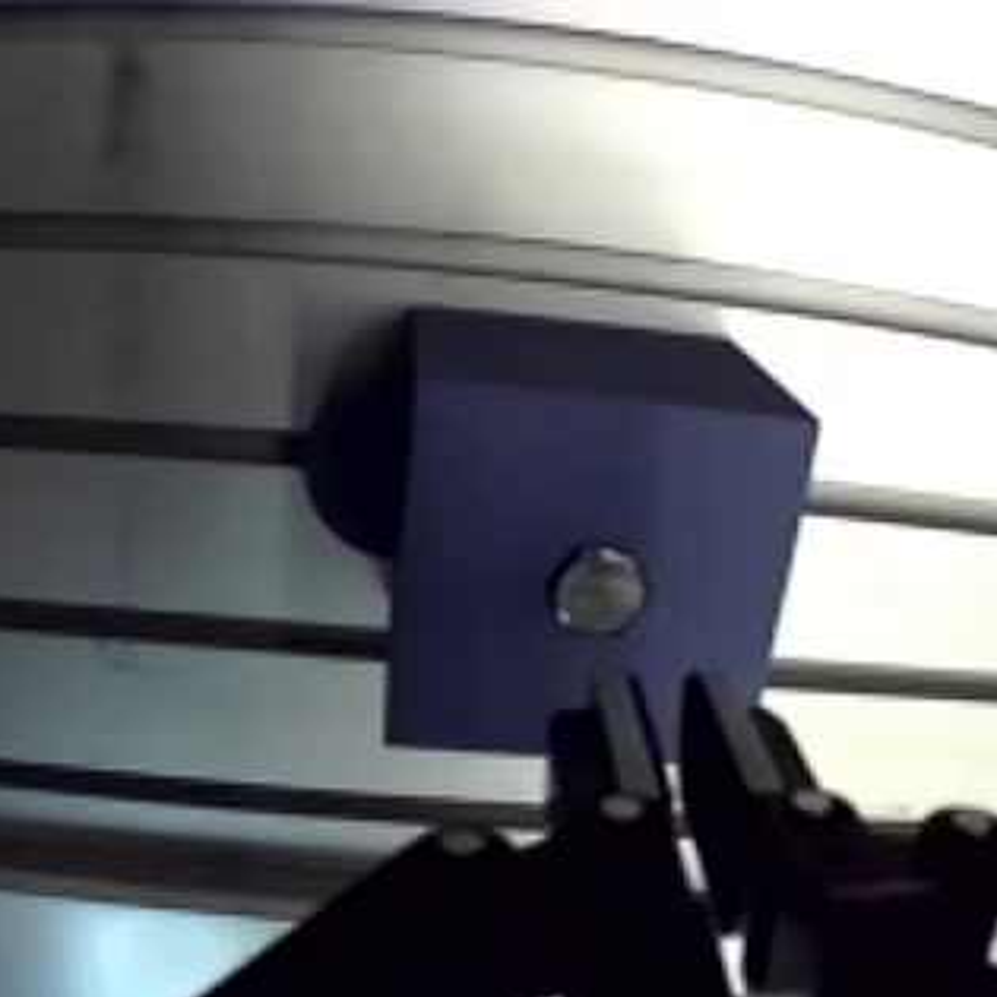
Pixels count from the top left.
Operator: When the slotted worktop at pixel (33,333) is pulled away from the bolt at pixel (596,583), which side of the slotted worktop at pixel (33,333) goes last, left or right?
Robot: right
Operator: If the image were rotated 90 degrees clockwise, would the bolt at pixel (596,583) be below or above the slotted worktop at pixel (33,333)?
Robot: below
